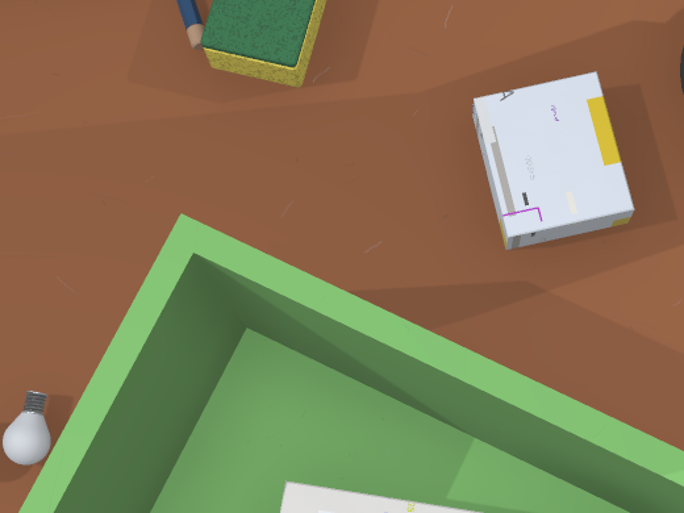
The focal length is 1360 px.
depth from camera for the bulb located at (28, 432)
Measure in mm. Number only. 737
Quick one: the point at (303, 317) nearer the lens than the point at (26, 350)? yes
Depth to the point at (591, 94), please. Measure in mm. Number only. 757
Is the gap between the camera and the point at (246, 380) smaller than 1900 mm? yes
